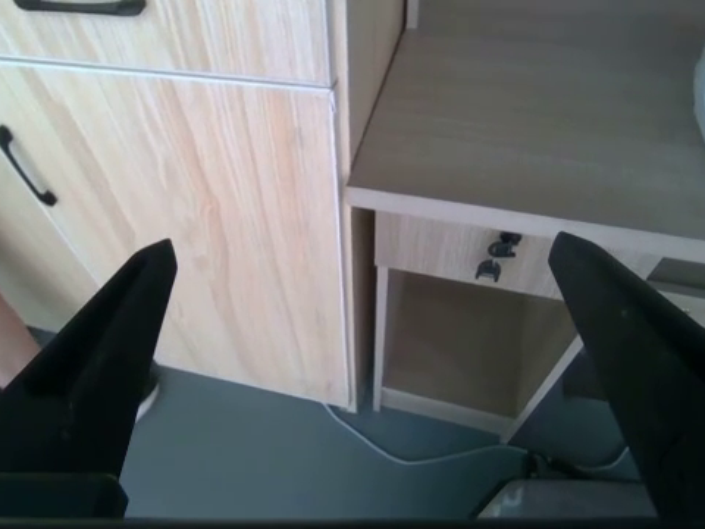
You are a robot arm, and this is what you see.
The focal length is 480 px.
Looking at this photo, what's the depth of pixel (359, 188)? Approximately 0.485 m.
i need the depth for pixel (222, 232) Pixel (222, 232) sits about 0.594 m away.
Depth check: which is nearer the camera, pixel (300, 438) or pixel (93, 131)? That's pixel (93, 131).
